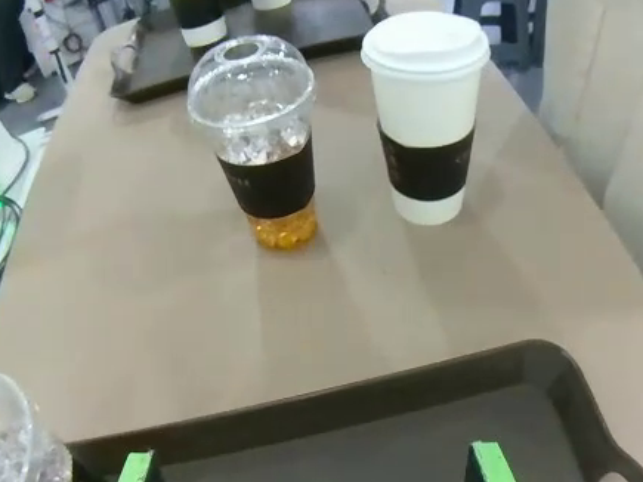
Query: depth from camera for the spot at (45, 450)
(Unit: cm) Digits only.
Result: 22.1
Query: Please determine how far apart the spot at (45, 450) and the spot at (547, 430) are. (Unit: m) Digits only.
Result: 0.300
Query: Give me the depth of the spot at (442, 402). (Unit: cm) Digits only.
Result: 34.0
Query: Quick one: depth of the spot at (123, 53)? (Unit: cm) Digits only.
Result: 75.7
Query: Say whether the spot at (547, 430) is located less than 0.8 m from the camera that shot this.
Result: yes
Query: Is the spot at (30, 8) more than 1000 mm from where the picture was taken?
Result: yes
